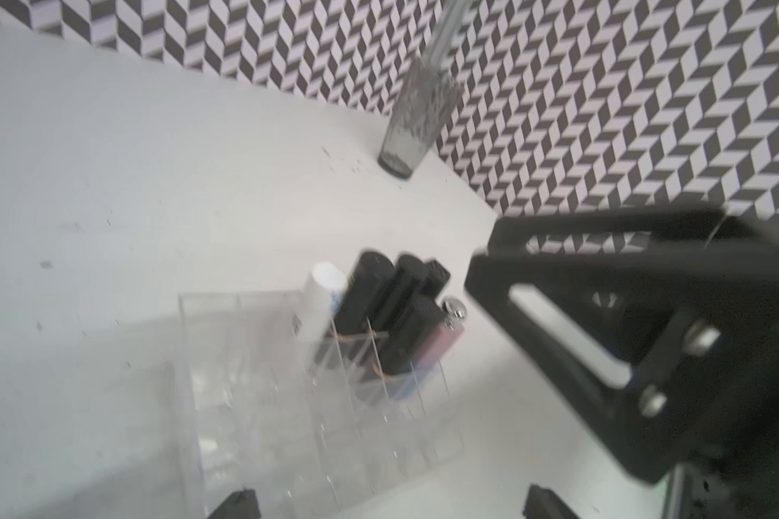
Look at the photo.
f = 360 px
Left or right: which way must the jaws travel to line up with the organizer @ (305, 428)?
Left.
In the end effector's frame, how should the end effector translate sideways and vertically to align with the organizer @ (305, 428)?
0.046 m left, 0.085 m down.
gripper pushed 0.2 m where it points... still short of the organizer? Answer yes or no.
No.
